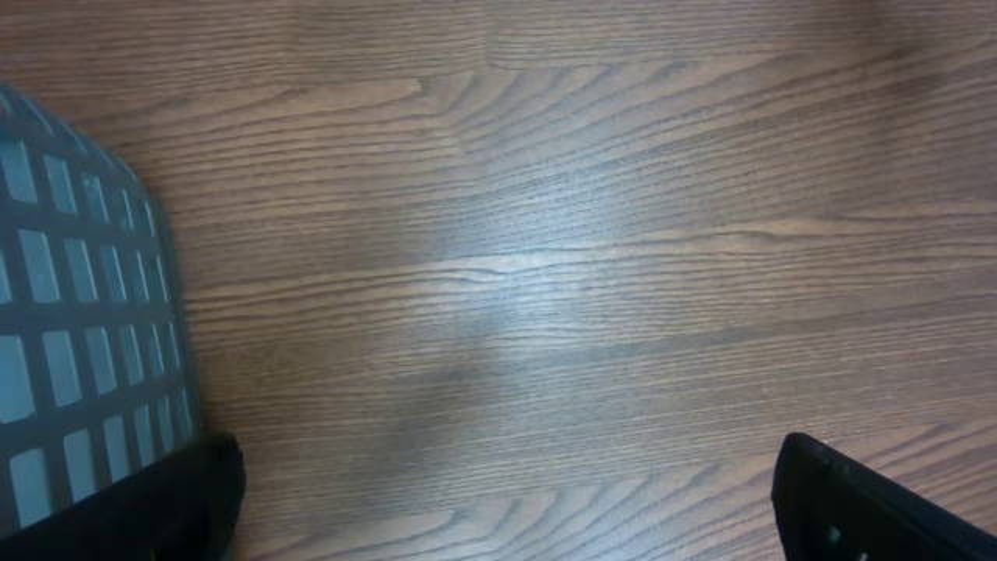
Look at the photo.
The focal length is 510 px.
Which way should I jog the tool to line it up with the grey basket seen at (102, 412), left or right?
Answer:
Left.
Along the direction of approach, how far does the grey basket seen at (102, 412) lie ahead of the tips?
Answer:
8 centimetres.
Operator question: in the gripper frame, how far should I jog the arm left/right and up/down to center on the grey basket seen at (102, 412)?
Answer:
Left: 16 centimetres, down: 6 centimetres.
